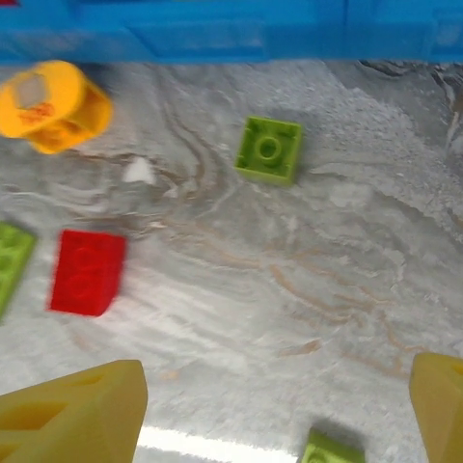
**Question:** is the bright blue plastic tray near x=80, y=31 on the gripper's right side
(Y/N)
**Answer:** N

**Question:** What move in the gripper's own frame would carry the fingertips to the green brick near x=268, y=154?
**Answer:** left by 3 mm, up by 21 mm, forward by 141 mm

**Question:** Tell me the distance from the viewpoint to the bright blue plastic tray near x=80, y=31.
**Answer:** roughly 198 mm

